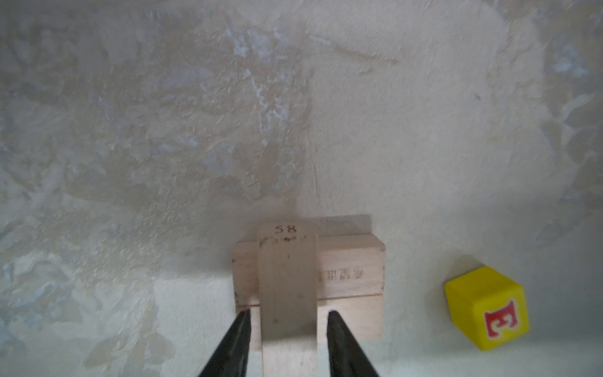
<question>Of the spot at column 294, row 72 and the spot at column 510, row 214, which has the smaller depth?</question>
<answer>The spot at column 294, row 72</answer>
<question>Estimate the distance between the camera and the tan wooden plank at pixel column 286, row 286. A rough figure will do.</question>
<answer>87 mm</answer>
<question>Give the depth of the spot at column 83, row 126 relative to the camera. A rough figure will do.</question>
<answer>98 mm</answer>
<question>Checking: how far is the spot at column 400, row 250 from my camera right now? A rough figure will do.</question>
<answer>121 mm</answer>
